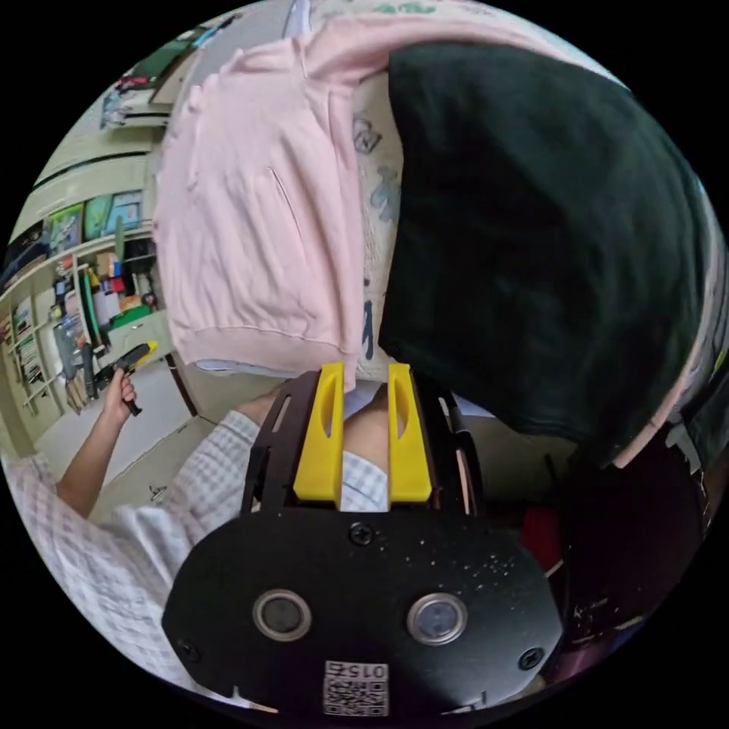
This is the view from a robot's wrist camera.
(1) which is nearer, point (415, 339) or point (369, 313)
Solution: That would be point (415, 339).
(2) Which is nearer to us in this shot, point (358, 238) or point (368, 292)?
Solution: That's point (358, 238).
(3) Point (388, 336) and point (358, 238): distance? Give it in cm.
Solution: Roughly 12.9 centimetres.
(4) How far is point (360, 181) from me, looking through this camera? Give it in cm.
Solution: 19.7 centimetres from the camera.
(5) What's the distance between point (415, 339) and point (368, 292)? Give it in cm.
Solution: ~9.3 centimetres
(6) How distant is point (369, 313) from point (360, 181)? Give it in cm.
Solution: About 17.3 centimetres, straight-line.
